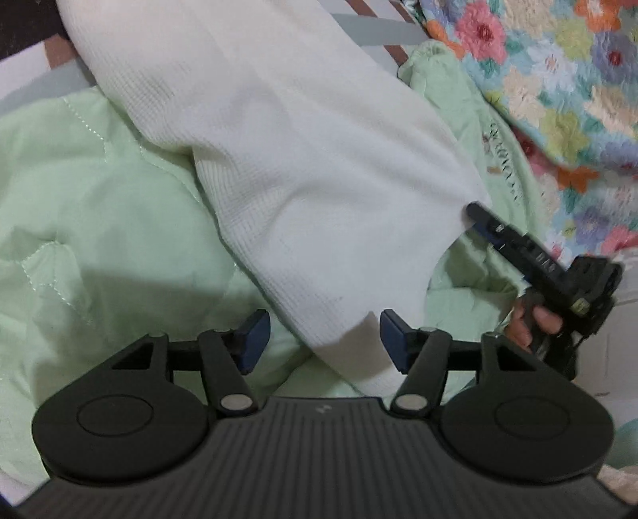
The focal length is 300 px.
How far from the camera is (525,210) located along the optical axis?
501mm

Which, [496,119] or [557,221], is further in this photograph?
[557,221]

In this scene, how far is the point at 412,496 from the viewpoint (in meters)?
0.035

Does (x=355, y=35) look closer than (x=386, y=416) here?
No

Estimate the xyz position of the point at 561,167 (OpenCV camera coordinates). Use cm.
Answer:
(61.4, -20.8, 56.2)

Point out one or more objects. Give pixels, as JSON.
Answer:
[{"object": "white ribbed garment", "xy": [279, 160]}, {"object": "flowered quilt", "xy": [558, 80]}, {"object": "pale green quilt", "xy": [100, 220]}]

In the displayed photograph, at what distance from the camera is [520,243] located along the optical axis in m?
0.223

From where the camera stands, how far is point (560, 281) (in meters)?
0.195

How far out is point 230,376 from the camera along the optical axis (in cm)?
7.3

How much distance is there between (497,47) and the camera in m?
0.486

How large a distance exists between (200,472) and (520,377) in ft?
0.258

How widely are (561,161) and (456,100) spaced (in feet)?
1.620

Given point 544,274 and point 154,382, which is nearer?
point 154,382

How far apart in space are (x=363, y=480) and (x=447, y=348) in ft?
0.187

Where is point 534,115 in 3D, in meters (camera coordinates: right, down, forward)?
(0.514, -0.321, 0.532)

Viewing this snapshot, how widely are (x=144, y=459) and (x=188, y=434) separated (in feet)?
0.038

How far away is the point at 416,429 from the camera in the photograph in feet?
0.170

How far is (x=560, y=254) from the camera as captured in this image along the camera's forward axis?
0.642 metres
